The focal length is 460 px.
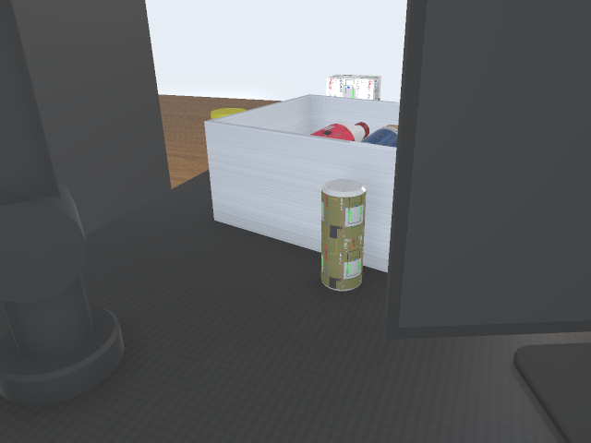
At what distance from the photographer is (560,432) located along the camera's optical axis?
1.233 feet

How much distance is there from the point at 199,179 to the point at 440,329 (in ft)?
2.419

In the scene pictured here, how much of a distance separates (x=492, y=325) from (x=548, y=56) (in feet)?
0.626

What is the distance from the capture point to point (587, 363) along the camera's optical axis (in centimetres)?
44.0

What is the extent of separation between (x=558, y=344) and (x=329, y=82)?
2.362 meters

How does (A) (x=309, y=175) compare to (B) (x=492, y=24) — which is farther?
(A) (x=309, y=175)

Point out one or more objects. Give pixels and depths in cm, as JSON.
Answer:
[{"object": "can", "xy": [343, 233], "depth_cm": 54.3}]

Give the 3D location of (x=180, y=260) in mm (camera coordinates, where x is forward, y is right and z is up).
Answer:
(662, -166, -57)

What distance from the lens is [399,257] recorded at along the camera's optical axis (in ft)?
1.045

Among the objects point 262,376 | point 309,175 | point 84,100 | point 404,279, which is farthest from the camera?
point 84,100

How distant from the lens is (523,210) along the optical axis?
1.007 feet

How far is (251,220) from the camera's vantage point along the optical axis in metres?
0.738

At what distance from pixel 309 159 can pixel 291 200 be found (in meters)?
0.076

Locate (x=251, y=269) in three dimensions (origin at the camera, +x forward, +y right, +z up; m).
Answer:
(0.636, -0.061, -0.066)

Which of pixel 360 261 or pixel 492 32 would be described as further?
pixel 360 261

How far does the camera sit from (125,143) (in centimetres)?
105.1

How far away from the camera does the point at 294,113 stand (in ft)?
2.943

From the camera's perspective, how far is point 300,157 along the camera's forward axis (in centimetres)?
63.7
